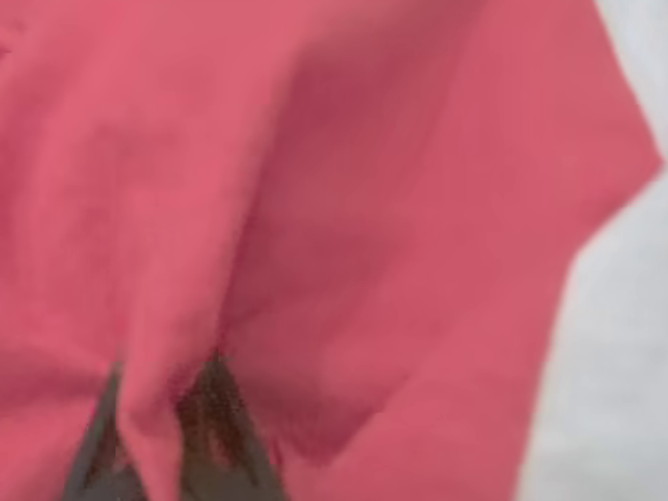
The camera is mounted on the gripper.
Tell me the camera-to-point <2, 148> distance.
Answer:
10.9 centimetres
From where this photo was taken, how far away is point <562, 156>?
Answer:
11.8 centimetres
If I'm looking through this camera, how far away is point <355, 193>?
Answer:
11.4 centimetres
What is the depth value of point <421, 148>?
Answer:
12.0 centimetres
